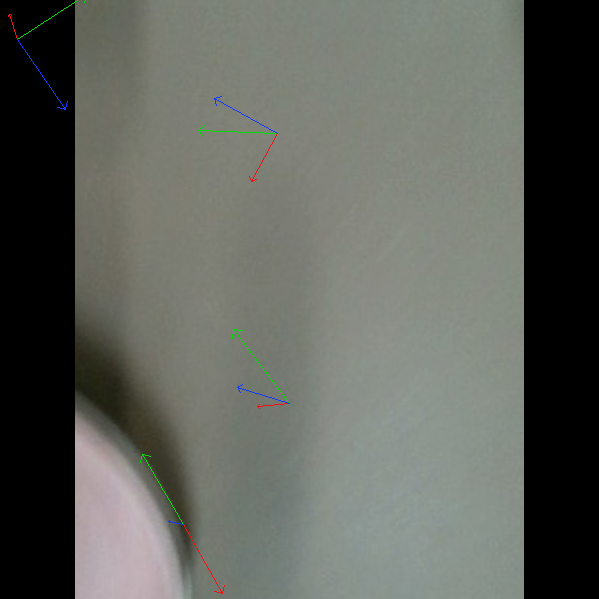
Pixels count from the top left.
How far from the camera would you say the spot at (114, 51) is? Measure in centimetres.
27.9 cm
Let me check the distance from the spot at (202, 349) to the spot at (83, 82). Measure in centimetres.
11.3 cm
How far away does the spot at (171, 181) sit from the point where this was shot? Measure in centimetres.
28.8 cm
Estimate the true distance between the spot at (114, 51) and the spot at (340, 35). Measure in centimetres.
8.4 cm
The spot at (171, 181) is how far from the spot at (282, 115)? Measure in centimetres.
4.9 cm
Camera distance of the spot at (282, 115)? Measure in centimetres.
28.0 cm
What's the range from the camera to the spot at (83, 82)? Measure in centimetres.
28.2 cm
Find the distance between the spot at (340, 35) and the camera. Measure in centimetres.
27.3 cm
